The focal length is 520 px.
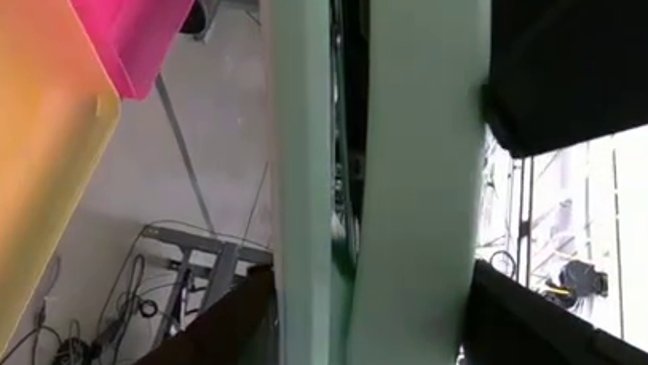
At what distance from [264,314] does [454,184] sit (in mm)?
38

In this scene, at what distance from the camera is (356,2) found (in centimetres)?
8.2

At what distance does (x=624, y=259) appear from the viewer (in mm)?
3660

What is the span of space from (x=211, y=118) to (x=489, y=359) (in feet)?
11.71

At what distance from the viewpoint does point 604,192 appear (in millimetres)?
3949

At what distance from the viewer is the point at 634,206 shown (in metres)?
3.71

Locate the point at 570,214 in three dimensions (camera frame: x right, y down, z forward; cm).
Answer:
(195.4, 25.5, 410.0)

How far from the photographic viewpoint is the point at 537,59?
80 millimetres

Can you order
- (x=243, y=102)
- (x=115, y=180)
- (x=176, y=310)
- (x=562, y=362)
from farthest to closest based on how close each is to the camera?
(x=243, y=102), (x=176, y=310), (x=115, y=180), (x=562, y=362)

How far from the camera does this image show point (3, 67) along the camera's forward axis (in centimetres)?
40.0

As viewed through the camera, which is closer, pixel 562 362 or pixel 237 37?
pixel 562 362

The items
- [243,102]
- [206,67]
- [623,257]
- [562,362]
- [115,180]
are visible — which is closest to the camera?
[562,362]

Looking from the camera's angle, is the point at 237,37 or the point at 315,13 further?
the point at 237,37

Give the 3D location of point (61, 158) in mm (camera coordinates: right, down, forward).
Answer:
(-231, -21, 449)

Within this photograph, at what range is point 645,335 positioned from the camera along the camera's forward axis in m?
3.33

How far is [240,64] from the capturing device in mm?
3926

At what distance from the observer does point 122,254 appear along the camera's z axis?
2627 mm

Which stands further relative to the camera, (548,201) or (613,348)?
(548,201)

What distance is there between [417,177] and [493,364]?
3.3 centimetres

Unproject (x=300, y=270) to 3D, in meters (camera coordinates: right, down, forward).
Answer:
(-0.004, 0.015, 0.087)

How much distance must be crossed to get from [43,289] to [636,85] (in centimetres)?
228.8

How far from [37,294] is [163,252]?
108.3cm

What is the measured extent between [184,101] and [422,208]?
307.9 cm
